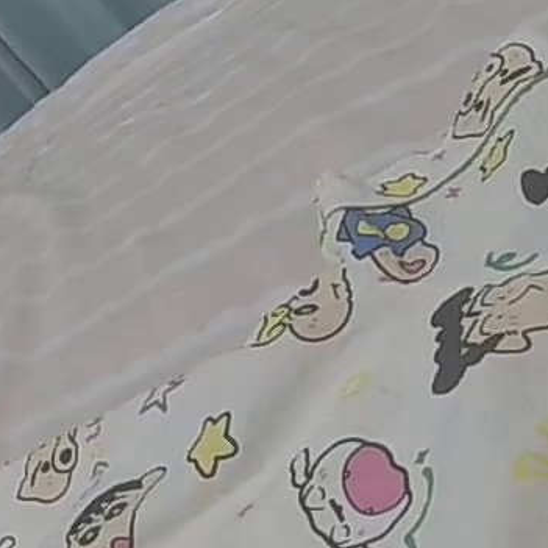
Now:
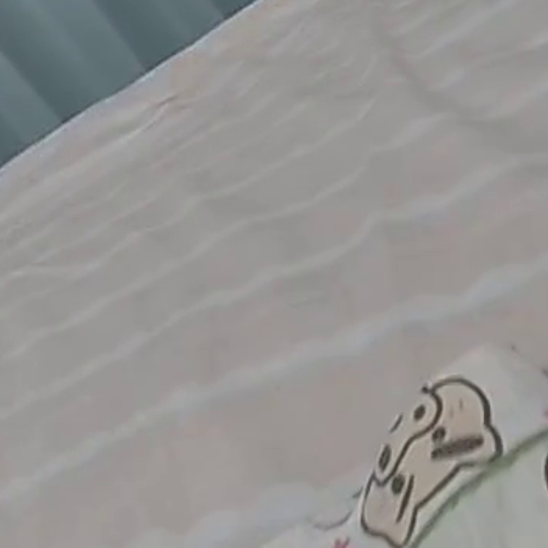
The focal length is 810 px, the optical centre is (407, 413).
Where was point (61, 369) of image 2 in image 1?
[195, 152]
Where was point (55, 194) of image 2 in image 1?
[148, 68]
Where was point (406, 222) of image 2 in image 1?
[465, 8]
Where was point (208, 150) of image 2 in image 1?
[291, 7]
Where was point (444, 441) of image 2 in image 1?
[503, 79]
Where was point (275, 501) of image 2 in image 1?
[389, 155]
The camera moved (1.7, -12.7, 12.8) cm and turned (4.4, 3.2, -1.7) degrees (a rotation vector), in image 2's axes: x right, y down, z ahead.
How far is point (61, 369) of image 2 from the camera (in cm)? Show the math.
Same point in image 1: (195, 152)
Lens distortion: too large to triangulate
Estimated depth ≈ 44.7 cm
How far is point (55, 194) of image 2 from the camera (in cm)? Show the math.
Same point in image 1: (148, 68)
Lens distortion: too large to triangulate
Estimated depth ≈ 80.3 cm
